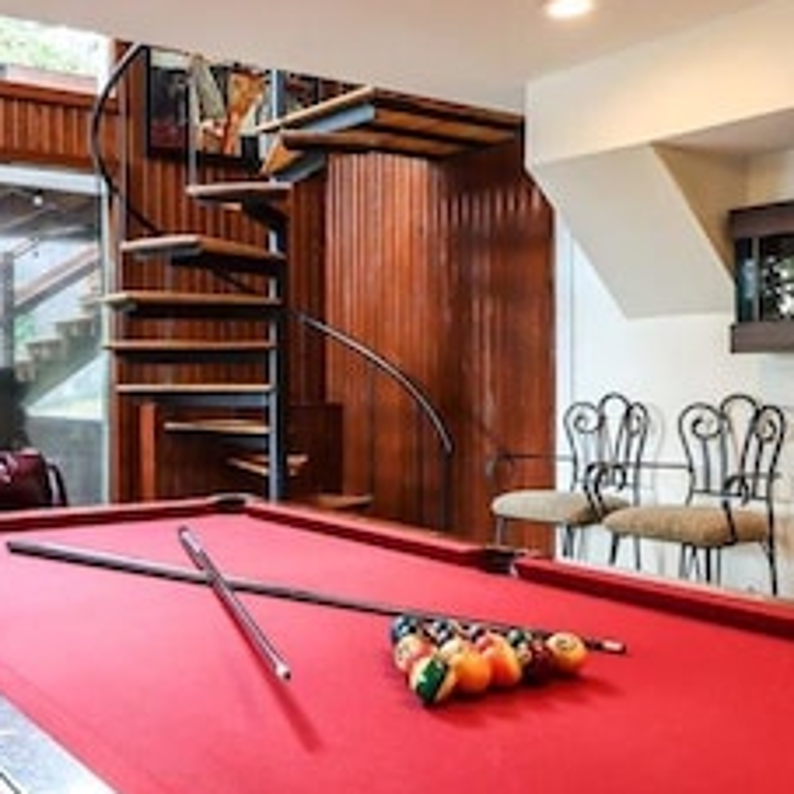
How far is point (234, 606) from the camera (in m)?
1.95
